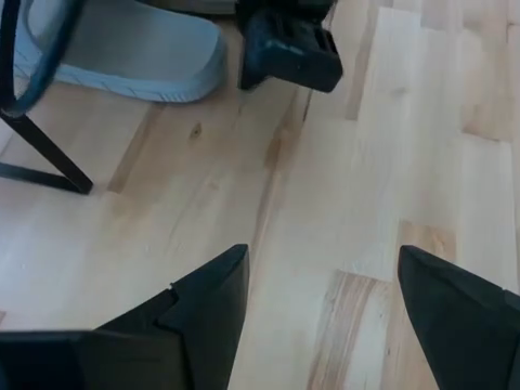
- Work out how far left or right the grey slide at column 107, row 44 is from the claw. Use a full sentence.
- The lateral shift required before the jaws line up with the grey slide at column 107, row 44 is 16.8 cm to the left.
- remaining end effector advance to the thin dark shelf leg at column 40, row 142? Use a full sentence.
- The fingertips would draw even with the thin dark shelf leg at column 40, row 142 after a forward move of 10.8 cm.
- Up-down offset from the TCP line to the grey slide at column 107, row 44, per the wrist camera? Use a full sentence.
- In the tool frame, the up-or-down offset from the tool line to the grey slide at column 107, row 44 is 7.6 cm up.
- Need the left-right offset of the thin dark shelf leg at column 40, row 142 wrt the fingertips. Use a full sentence.
- The horizontal offset in the image from the tool tip to the thin dark shelf leg at column 40, row 142 is 16.1 cm to the left.
- How far away along the pointing direction is the grey slide at column 107, row 44 from the gripper fingertips? Use a full sentence.
- Ignoring sideways offset, the grey slide at column 107, row 44 is ahead of the fingertips along the approach axis by 22.3 cm.
- Compute the up-down displacement of the thin dark shelf leg at column 40, row 142 from the gripper's pointing axis in the gripper's frame. Use a full sentence.
- In the wrist camera image, the vertical offset of the thin dark shelf leg at column 40, row 142 from the gripper's pointing line is 1.6 cm up.
